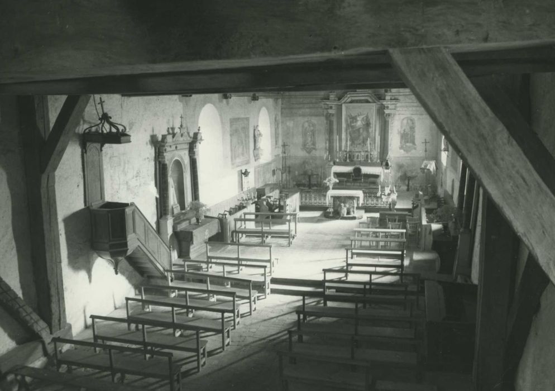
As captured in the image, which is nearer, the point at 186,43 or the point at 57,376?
the point at 186,43

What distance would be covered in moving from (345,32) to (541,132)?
9.84ft

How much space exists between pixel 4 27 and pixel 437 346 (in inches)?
264

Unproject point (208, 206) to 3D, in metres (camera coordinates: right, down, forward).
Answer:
(-2.17, 0.36, 15.77)

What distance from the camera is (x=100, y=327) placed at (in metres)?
9.48

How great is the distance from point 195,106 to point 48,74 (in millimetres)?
11619

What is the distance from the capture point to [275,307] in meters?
10.5

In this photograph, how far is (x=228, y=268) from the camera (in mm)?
12477

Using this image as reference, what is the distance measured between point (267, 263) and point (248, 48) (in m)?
10.7

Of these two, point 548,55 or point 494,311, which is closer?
point 548,55

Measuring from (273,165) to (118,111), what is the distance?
12.6 metres

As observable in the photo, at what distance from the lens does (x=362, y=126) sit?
23125 mm

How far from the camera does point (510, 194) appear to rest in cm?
208

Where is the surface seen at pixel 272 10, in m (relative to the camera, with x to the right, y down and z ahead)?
(-0.03, -0.90, 2.45)

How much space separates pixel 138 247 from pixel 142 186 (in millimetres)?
1947

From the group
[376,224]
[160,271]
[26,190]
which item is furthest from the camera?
[376,224]

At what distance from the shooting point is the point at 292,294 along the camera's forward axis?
11.2 meters

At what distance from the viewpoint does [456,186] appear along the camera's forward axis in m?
15.9

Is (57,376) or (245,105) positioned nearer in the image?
(57,376)

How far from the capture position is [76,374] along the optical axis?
255 inches

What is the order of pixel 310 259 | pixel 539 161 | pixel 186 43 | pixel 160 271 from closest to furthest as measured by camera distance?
pixel 186 43 → pixel 539 161 → pixel 160 271 → pixel 310 259

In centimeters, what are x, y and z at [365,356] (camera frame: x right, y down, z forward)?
(123, 223, 694)

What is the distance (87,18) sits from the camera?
8.87 feet
